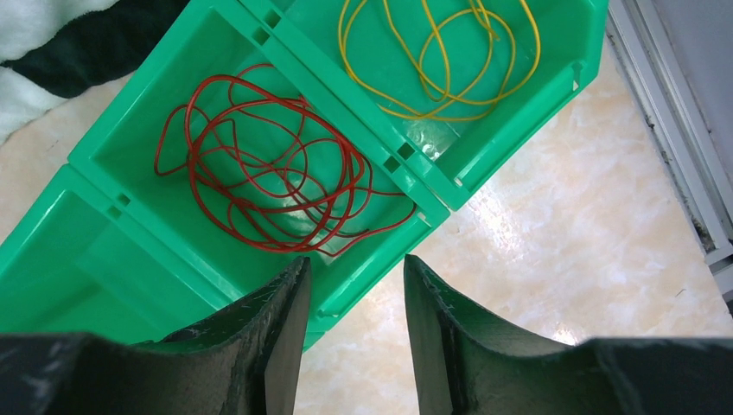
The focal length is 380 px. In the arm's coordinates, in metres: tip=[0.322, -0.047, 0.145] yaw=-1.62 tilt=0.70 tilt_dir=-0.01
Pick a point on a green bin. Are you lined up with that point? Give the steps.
Green bin: pixel (406, 177)
Going straight down, the gripper lands at: (366, 209)
Error right in the image ≈ 0.023 m
Error up in the image ≈ 0.030 m
Image right, in the arm's axes = (cos(yaw), sin(yaw)) = (cos(-1.62), sin(-1.62)) = (-0.049, -0.999)
Image up, in the arm's axes = (-sin(yaw), cos(yaw)) = (0.999, -0.049)
Move = error right · image right + error up · image up = 0.023 · (-0.049, -0.999) + 0.030 · (0.999, -0.049) = (0.029, -0.024) m
Goal = tip + move = (0.322, -0.047) + (0.029, -0.024) = (0.351, -0.071) m
Length of the move = √(0.029² + (-0.024)²) = 0.038 m
Lined up (within 0.02 m)? 0.038 ≥ 0.02, so no
